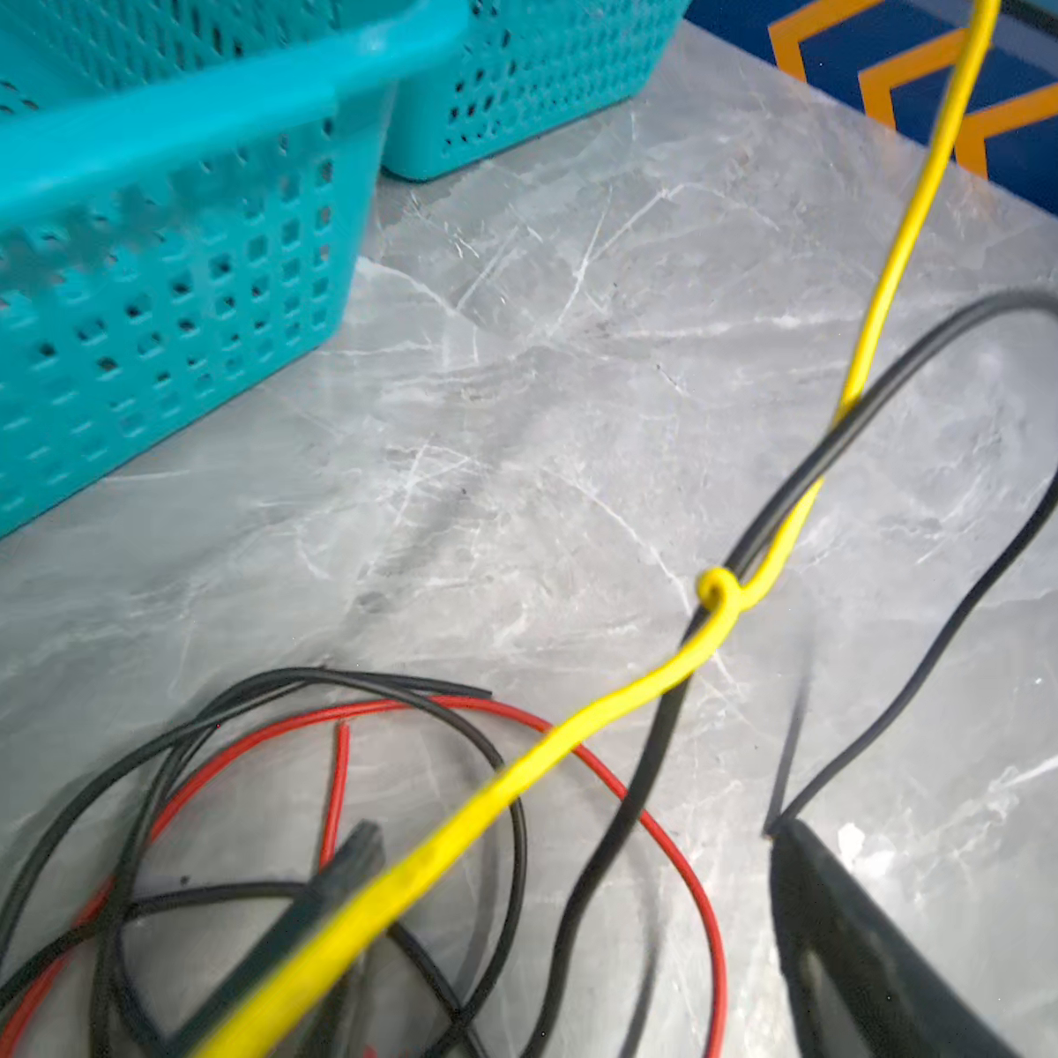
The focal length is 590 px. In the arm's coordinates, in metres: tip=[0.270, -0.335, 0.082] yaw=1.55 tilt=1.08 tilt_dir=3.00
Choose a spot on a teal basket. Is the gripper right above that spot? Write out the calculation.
Teal basket: at (24, 292)
Going straight down, the gripper lands at: (531, 886)
Offset right in the picture ≈ -0.111 m
Offset up in the picture ≈ 0.084 m
Picture right, in the arm's axes = (cos(yaw), sin(yaw)) = (cos(1.55), sin(1.55)) = (0.021, 1.000)
Picture up, in the arm's axes = (-sin(yaw), cos(yaw)) = (-1.000, 0.021)
Move = offset right × picture right + offset up × picture up = -0.111 × (0.021, 1.000) + 0.084 × (-1.000, 0.021) = (-0.086, -0.109) m
New position = tip + move = (0.270, -0.335) + (-0.086, -0.109) = (0.184, -0.444) m
Distance to move = √((-0.086)² + (-0.109)²) = 0.139 m
Lined up (within 0.02 m)? 0.139 ≥ 0.02, so no
